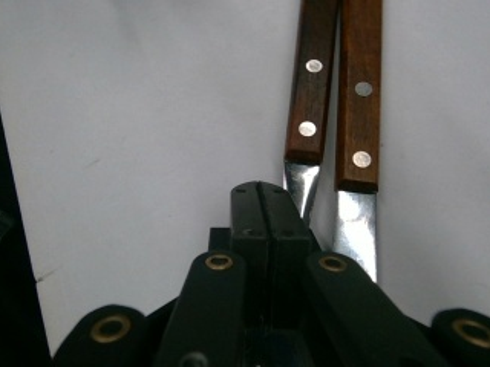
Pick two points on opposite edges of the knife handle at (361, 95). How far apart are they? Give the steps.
True size ≈ 1.3 cm
Edge pixels: (338, 95), (378, 96)
Size in the image = √((378 - 338)² + (96 - 95)²) = 40 px
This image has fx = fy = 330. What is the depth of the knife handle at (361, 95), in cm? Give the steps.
Distance from the camera = focal length · true size / size in the image = 330 · 1.3 / 40 = 10.7 cm
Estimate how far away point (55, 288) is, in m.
0.11
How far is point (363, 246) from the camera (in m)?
0.10
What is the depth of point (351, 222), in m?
0.10
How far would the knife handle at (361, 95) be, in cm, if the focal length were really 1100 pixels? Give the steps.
Distance from the camera = focal length · true size / size in the image = 1100 · 1.3 / 40 = 35.8 cm
